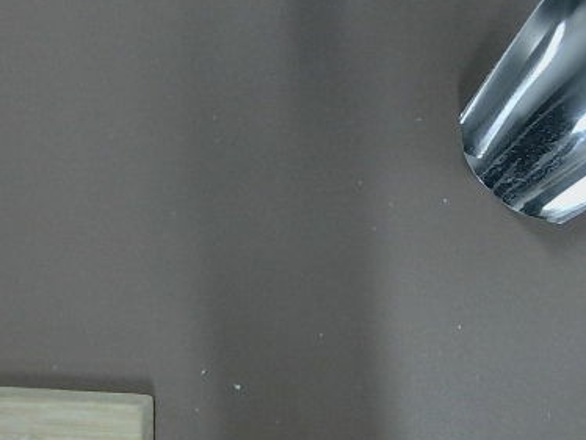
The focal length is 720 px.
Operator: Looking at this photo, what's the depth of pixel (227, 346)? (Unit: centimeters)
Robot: About 38.5 centimeters
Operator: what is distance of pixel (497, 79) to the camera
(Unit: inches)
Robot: About 12.8 inches
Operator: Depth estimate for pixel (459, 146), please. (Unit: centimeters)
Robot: About 35.4 centimeters
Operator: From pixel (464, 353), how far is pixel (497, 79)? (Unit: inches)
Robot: About 5.4 inches
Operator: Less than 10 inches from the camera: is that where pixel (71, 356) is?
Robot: No
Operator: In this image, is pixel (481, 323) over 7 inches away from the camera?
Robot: Yes
